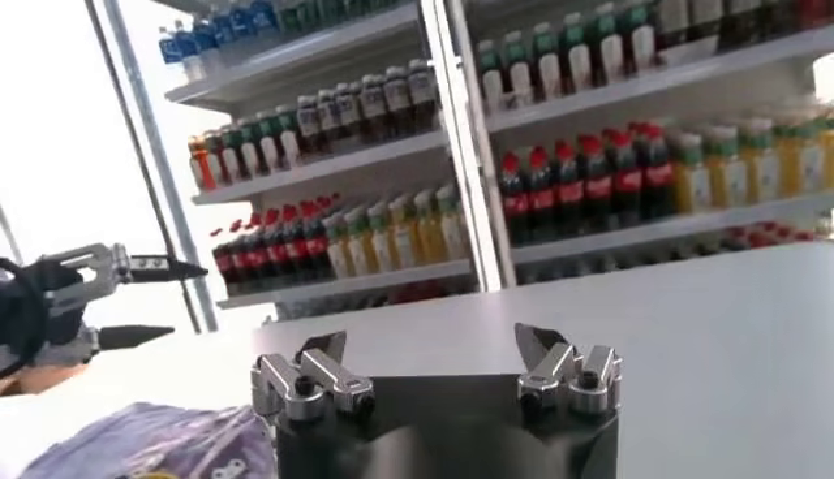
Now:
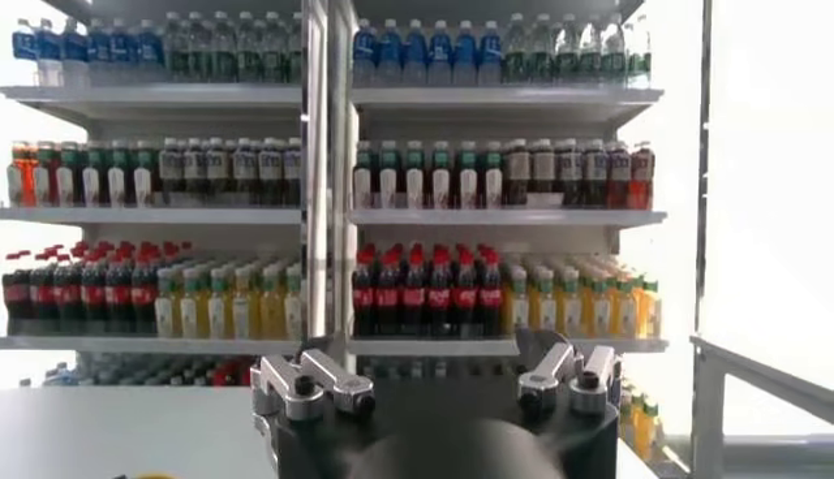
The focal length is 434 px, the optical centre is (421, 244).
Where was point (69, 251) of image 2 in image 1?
[249, 222]
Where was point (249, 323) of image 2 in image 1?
[412, 252]
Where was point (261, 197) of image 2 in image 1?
[395, 129]
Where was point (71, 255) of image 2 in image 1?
[252, 224]
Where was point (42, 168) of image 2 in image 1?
[212, 155]
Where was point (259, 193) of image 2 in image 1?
[393, 125]
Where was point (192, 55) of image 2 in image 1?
[300, 7]
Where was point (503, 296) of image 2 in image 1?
[674, 170]
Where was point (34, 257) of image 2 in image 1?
[228, 230]
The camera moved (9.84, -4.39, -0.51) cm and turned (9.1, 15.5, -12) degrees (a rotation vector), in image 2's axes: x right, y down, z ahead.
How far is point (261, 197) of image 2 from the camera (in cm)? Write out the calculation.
In image 1: (395, 129)
Lens distortion: small
Without the rotation = (395, 129) rotated by (-9.1, -15.5, 12) degrees = (294, 181)
Parallax in x = 294 - 261 = 33 px
Pixels from centre = 294 - 421 = -127 px
Depth = (focal length · move right - pixels from centre · move ahead) / parallax = (434 · 9.84 - (-127) · (-0.51)) / 33 = (4270.56 - 64.77) / 33 = 4205.79 / 33 = 127.4 cm
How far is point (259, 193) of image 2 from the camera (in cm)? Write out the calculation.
In image 1: (393, 125)
Lens distortion: small
Without the rotation = (393, 125) rotated by (-9.1, -15.5, 12) degrees = (293, 177)
Parallax in x = 293 - 259 = 34 px
Pixels from centre = 293 - 421 = -128 px
Depth = (focal length · move right - pixels from centre · move ahead) / parallax = (434 · 9.84 - (-128) · (-0.51)) / 34 = (4270.56 - 65.28) / 34 = 4205.28 / 34 = 123.7 cm
